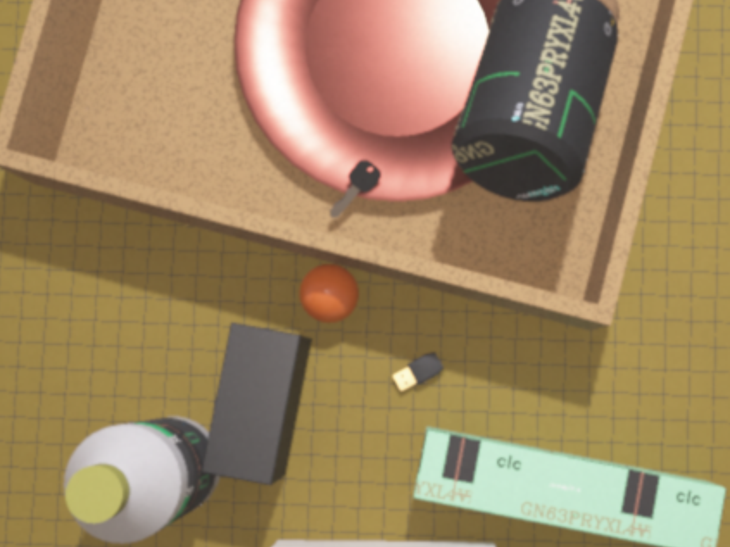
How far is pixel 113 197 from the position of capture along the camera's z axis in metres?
0.63

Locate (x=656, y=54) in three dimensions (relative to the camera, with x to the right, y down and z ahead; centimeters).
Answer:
(18.9, -14.2, 61.5)

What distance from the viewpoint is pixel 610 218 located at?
2.056 ft

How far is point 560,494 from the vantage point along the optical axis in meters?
0.60

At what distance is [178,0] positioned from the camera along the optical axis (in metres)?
0.69

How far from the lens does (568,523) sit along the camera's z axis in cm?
59.8

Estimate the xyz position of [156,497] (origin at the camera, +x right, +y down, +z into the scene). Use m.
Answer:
(-0.116, 0.126, 0.538)

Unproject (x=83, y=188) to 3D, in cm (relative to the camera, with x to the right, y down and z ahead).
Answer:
(-17.8, -5.3, 62.2)

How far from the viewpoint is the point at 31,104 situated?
63.1 cm

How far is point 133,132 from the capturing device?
0.68 metres

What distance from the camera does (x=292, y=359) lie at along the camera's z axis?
23.55 inches

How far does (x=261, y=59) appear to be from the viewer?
67.0 cm
